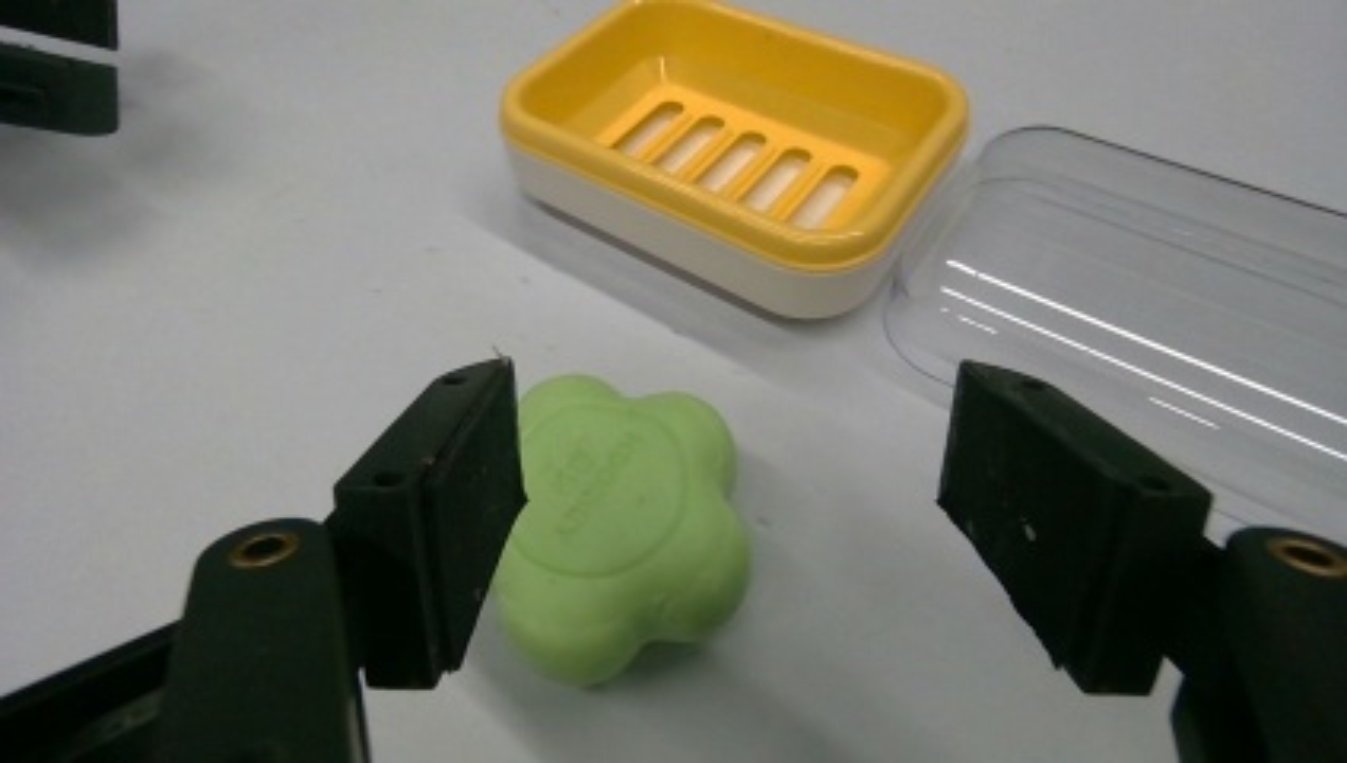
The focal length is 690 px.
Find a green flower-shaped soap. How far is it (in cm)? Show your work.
Pixel: (627, 516)
Endpoints: (606, 681), (648, 395)
Span in the image = √((648 − 606)² + (681 − 395)²) = 289 px
True span ≈ 5.8 cm
Depth = focal length × true span ÷ span in the image = 690 × 5.8 ÷ 289 = 13.8 cm
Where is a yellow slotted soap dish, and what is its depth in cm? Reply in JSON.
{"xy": [738, 144], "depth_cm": 24.0}
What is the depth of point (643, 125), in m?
0.25
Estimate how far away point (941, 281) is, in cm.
20.7
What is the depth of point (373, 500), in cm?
6.7
